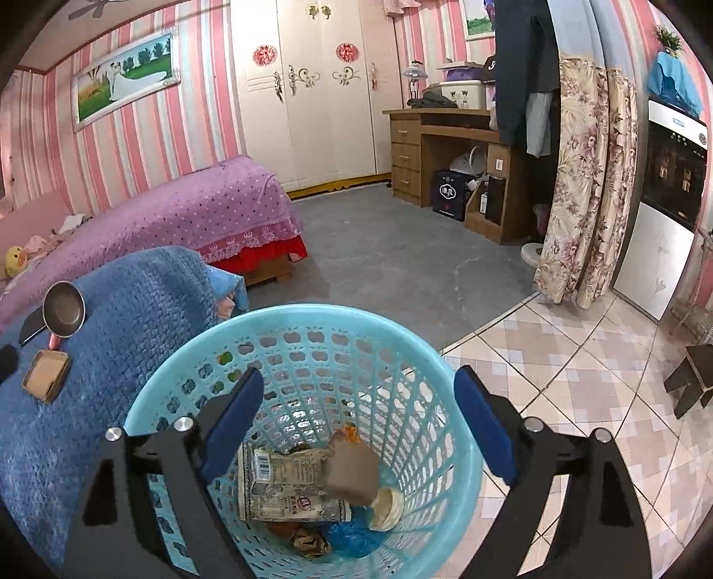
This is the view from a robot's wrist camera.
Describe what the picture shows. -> A two-fingered gripper is held over a light blue plastic basket with some rubbish in it, in a bedroom with a bed, a desk, wardrobes and pink striped walls.
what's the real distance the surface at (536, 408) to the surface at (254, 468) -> About 72.6cm
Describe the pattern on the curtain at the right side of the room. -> The curtain has a floral pattern on a cream background, below a plain grey-blue upper part.
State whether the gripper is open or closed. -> The gripper is open.
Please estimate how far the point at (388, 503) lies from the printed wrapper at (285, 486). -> About 11.7cm
